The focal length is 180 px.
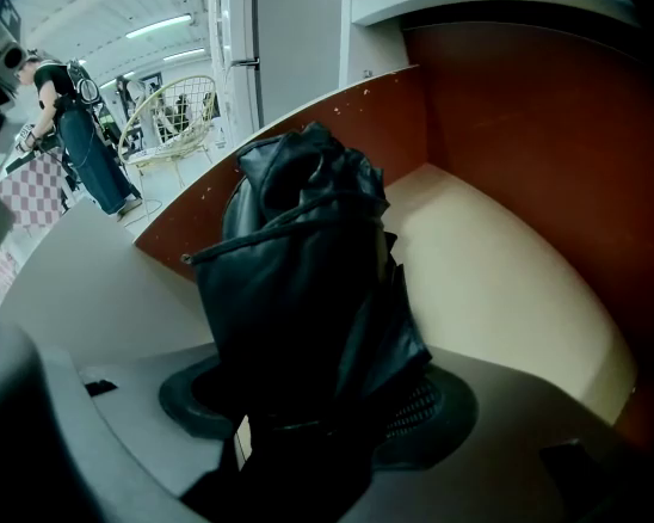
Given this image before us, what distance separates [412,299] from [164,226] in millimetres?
184

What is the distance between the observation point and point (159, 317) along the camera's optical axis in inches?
3.84

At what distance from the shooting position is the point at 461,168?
0.136 meters

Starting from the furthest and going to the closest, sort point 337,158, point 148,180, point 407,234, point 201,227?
point 148,180, point 407,234, point 201,227, point 337,158

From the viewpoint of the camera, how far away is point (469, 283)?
0.356 ft

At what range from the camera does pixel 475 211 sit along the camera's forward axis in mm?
126

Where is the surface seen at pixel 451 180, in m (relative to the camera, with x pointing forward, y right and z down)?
(0.146, 0.120, -0.074)

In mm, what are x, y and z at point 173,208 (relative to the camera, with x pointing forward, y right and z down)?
(98, -107, -37)

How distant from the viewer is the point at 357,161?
10.5 centimetres

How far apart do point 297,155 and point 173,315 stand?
0.144 meters

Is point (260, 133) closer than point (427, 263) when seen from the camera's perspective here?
Yes

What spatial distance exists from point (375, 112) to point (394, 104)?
0.80 inches

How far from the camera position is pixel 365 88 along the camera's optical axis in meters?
0.096

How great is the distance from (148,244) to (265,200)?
0.112 m

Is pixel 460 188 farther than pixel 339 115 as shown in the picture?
Yes

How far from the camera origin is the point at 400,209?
15.1cm

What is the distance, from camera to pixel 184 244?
0.385 feet
